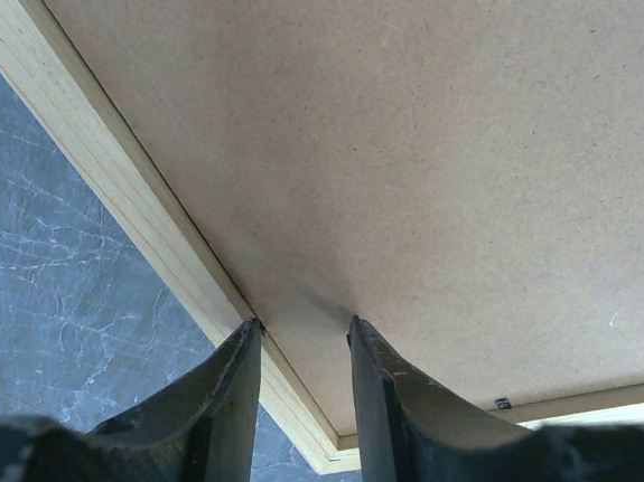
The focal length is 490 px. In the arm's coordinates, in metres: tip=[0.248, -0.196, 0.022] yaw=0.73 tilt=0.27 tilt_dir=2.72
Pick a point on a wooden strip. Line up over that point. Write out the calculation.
Wooden strip: at (12, 27)
Going straight down, the gripper lands at: (308, 315)
Error right in the image ≈ -0.062 m
Error up in the image ≈ 0.084 m
Image right, in the arm's axes = (cos(yaw), sin(yaw)) = (cos(0.73), sin(0.73)) = (0.745, 0.667)
Image up, in the arm's axes = (-sin(yaw), cos(yaw)) = (-0.667, 0.745)
Move = error right × image right + error up × image up = -0.062 × (0.745, 0.667) + 0.084 × (-0.667, 0.745) = (-0.102, 0.021) m
New position = tip + move = (0.248, -0.196) + (-0.102, 0.021) = (0.146, -0.175) m
Distance to move = √((-0.102)² + 0.021²) = 0.104 m
Lined up before the move (within 0.02 m)? 0.104 ≥ 0.02, so no
